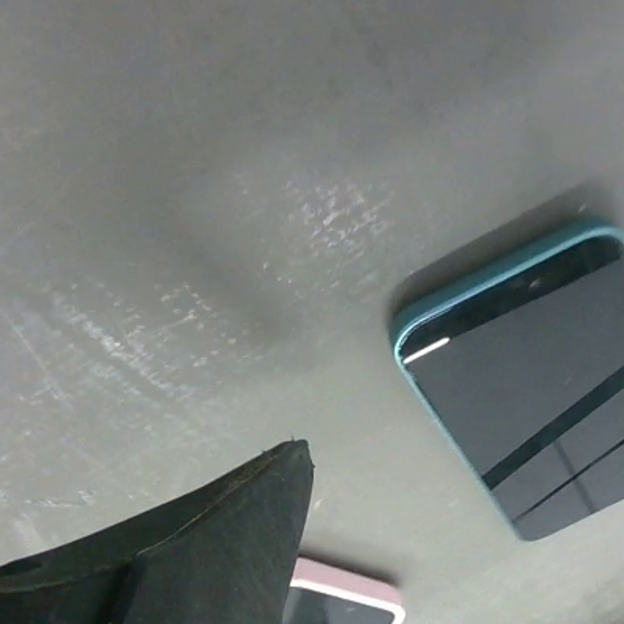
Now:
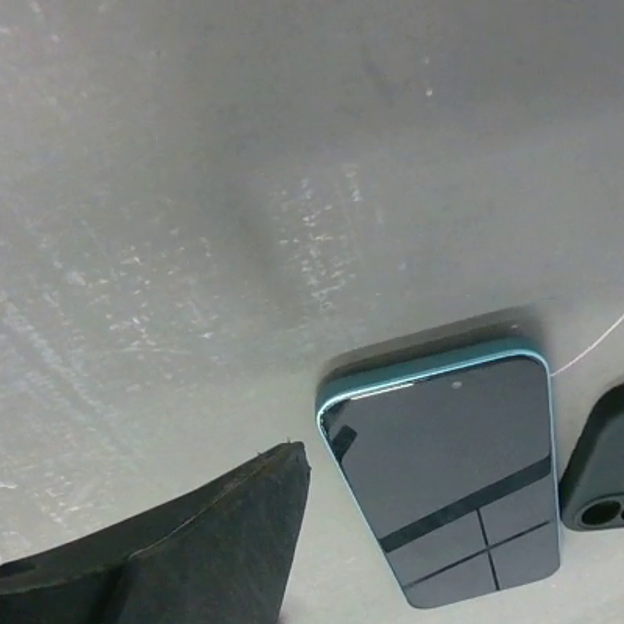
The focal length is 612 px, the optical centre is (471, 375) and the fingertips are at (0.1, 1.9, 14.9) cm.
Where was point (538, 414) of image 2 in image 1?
out of view
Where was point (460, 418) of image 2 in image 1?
[544, 323]
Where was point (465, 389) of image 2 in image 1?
[544, 288]
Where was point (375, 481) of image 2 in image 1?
[468, 414]
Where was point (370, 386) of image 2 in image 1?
[445, 306]
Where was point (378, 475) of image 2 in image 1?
[469, 404]
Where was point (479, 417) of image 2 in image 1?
[563, 318]
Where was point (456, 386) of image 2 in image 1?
[534, 286]
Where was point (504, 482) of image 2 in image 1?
[600, 389]
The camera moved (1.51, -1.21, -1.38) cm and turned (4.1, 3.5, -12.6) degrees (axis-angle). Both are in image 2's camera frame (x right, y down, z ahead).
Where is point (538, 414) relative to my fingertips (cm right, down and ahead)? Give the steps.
In image 1: out of view, so can't triangulate
Depth by eye ≈ 20.0 cm
Right of the camera = (x − centre x) × depth ÷ focal length = (538 − 471) × 20.0 ÷ 612 = 2.2 cm
Down from the camera = (y − centre y) × depth ÷ focal length = (414 − 375) × 20.0 ÷ 612 = 1.3 cm
Offset = (right, down, depth) − fingertips = (2.2, 1.3, 20.0) − (0.1, 1.9, 14.9) = (2.1, -0.6, 5.1) cm
Would closing now pinch that exact spot? no
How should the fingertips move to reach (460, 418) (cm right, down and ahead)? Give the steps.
In image 1: (544, 323)
Lens distortion: small
With the camera's turn undone = (544, 323) rotated by (-4.1, -3.5, 12.6) degrees = (511, 380)
Shift in x = 511 − 460 = 51 px
Pixels from centre = 511 − 471 = 40 px
Depth = (focal length × move right − pixels from centre × move ahead) ÷ shift = (612 × 1.51 − 40 × (-1.38)) ÷ 51 = (924.12 − (-55.2)) ÷ 51 = 979.32 ÷ 51 = 19.2 cm
Right of the camera = (x − centre x) × depth ÷ focal length = (460 − 471) × 19.2 ÷ 612 = -0.3 cm
Down from the camera = (y − centre y) × depth ÷ focal length = (418 − 375) × 19.2 ÷ 612 = 1.3 cm
Offset = (right, down, depth) − fingertips = (-0.3, 1.3, 19.2) − (0.1, 1.9, 14.9) = (-0.4, -0.6, 4.3) cm
Would closing now pinch that exact spot? no
